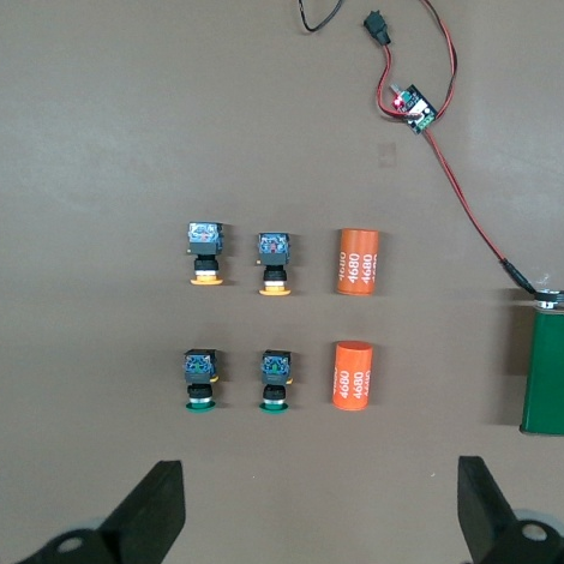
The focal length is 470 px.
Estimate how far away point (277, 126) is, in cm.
57.5
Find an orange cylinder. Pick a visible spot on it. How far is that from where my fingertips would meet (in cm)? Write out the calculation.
Where the fingertips would meet: pixel (323, 469), depth ≈ 16.4 cm
Orange cylinder: pixel (353, 354), depth ≈ 57.9 cm
Ahead = object depth − fingertip depth = 57.9 − 16.4 = 41.5 cm
Right of the fingertips ≈ 1.1 cm
Down from the fingertips ≈ 1.4 cm
Total distance = √(ahead² + right² + down²) = √(41.5² + 1.1² + 1.4²) = 41.5 cm
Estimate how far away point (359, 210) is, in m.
0.593
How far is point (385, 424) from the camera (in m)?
0.641
